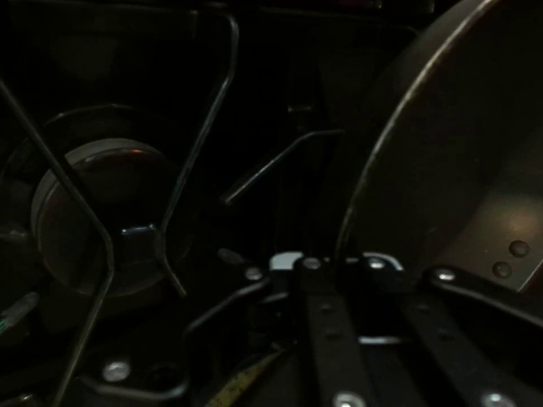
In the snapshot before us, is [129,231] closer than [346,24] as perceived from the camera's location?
Yes

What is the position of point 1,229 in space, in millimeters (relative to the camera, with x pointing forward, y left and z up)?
(168, 114, -11)

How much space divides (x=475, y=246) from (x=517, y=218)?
0.024m

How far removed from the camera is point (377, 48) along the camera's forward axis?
0.281 meters

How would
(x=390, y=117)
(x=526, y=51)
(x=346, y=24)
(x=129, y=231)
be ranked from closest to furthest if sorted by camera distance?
(x=390, y=117), (x=526, y=51), (x=129, y=231), (x=346, y=24)

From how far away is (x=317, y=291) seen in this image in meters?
0.105

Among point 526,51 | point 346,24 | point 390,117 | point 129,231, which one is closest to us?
point 390,117

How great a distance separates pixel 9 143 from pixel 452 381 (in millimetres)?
218

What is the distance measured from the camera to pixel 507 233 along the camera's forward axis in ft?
0.714

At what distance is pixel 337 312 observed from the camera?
0.096m

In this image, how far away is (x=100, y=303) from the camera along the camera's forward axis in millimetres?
204

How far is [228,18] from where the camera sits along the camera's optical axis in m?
0.190

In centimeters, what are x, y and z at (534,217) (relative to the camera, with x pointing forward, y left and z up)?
(21.5, -13.0, -0.7)

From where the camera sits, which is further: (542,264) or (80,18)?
(542,264)

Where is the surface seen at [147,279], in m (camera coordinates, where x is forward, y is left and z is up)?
(0.239, 0.073, -0.045)

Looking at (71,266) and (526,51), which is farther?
(71,266)

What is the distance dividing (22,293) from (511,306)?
26.3 cm

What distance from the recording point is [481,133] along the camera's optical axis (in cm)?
19.5

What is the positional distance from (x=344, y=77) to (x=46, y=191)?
19.0 cm

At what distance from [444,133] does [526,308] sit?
0.098 meters

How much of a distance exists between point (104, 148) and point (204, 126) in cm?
5.4

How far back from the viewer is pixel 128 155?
212mm

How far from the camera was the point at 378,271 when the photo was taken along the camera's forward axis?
0.125 m
